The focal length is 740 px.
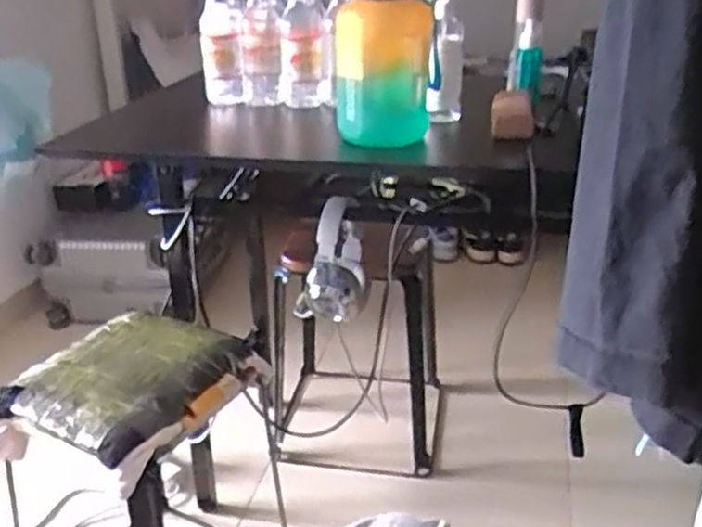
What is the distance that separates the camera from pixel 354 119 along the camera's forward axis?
3.127 feet

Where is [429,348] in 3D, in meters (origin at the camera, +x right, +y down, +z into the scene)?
(0.174, 0.189, 1.655)

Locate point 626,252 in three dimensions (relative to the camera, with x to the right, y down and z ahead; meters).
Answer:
(0.120, -0.005, 0.329)

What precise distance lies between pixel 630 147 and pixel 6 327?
80.07 inches

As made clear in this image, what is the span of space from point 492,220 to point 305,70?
0.371m

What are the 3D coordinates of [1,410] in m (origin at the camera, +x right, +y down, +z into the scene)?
(-0.455, 0.191, 0.937)

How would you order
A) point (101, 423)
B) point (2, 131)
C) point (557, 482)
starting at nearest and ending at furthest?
point (101, 423), point (557, 482), point (2, 131)

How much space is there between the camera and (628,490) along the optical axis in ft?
4.581

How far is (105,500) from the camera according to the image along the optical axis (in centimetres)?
139.1

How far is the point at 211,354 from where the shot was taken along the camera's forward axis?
40.85 inches

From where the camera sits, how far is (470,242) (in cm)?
228.8

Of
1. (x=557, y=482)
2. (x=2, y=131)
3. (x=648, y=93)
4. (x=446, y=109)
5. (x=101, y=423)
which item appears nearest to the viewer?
(x=648, y=93)

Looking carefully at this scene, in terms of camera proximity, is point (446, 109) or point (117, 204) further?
point (117, 204)

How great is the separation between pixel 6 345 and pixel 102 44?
38.20 inches

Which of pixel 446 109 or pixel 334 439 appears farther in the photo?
pixel 334 439

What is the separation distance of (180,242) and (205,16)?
1.190 feet

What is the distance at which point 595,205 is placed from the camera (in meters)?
0.341

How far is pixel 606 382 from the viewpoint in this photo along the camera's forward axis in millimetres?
355

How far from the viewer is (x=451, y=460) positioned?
159.9 cm

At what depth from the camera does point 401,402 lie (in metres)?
1.689

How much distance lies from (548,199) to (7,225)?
1.460 meters

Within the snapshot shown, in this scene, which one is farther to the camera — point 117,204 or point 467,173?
point 117,204

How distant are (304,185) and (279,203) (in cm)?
7.6
